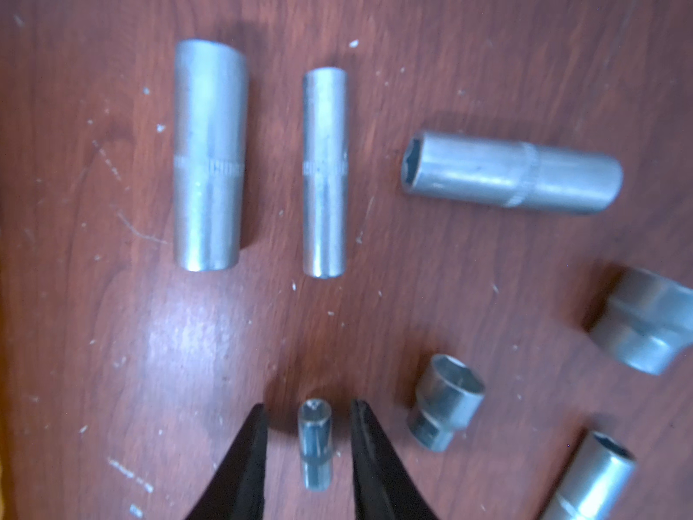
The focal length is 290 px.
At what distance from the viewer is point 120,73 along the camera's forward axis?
0.070m

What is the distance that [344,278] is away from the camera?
0.289 feet

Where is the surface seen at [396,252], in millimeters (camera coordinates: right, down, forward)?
(14, -2, 88)

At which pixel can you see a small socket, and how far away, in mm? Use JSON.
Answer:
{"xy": [315, 446], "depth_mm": 92}

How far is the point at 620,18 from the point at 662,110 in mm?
25

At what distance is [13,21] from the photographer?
0.065 metres

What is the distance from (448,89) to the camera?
0.079 meters

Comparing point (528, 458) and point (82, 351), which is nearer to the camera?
point (82, 351)

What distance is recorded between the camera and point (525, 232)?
0.090m

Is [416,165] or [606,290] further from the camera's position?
[606,290]

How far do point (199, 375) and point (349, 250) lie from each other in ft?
0.201

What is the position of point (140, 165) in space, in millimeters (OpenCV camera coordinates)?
(-58, -25, 75)

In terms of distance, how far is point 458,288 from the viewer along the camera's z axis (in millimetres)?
92

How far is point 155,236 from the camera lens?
0.262ft

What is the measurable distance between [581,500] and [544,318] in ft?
0.189

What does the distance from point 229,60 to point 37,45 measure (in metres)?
0.055

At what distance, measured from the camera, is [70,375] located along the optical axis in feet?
0.284

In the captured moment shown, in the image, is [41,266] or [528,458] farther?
[528,458]
